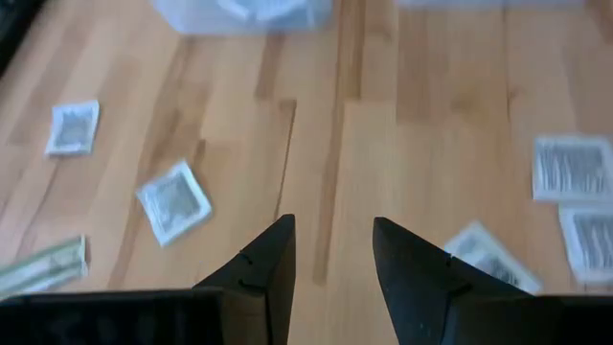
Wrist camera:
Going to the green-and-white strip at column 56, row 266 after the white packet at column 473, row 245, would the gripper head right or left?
left

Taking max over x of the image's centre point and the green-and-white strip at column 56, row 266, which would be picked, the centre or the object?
the centre

